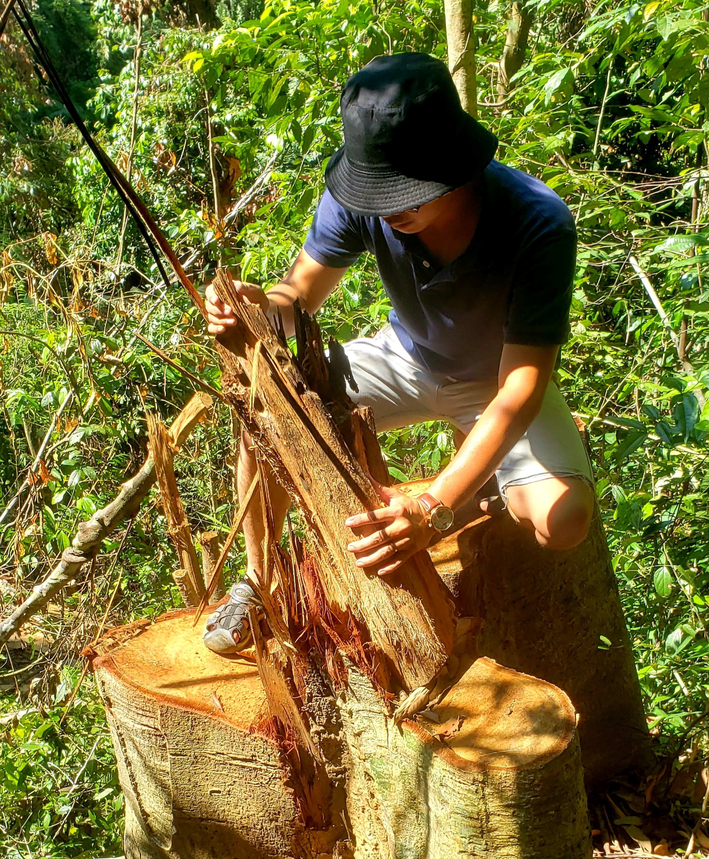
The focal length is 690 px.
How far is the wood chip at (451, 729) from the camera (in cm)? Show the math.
Edge pixels: (434, 736), (465, 716)
True size ≈ 7.2 cm
Size in pixels = √((465 − 434)² + (736 − 716)²) = 37 px
Depth = focal length × true size / size in pixels = 690 × 7.2 / 37 = 134.3 cm
